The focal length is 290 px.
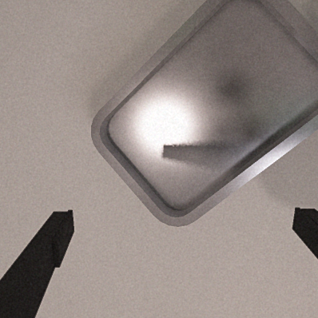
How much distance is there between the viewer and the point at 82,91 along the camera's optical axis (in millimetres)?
248

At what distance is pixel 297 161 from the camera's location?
0.222m

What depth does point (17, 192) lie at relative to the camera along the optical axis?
28.6 cm

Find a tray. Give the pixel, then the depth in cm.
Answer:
(221, 102), 22.2 cm

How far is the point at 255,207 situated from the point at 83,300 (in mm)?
189

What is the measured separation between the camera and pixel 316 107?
0.684 feet

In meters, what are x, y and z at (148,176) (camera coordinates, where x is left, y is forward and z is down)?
(0.009, 0.248, 0.014)

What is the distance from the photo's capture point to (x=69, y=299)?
0.980ft

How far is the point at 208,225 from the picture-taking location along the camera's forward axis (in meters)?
0.249

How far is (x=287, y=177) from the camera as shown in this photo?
227 millimetres

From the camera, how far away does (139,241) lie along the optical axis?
267 mm

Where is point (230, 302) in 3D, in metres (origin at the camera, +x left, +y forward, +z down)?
(-0.060, 0.260, 0.121)

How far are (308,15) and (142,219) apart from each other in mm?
201
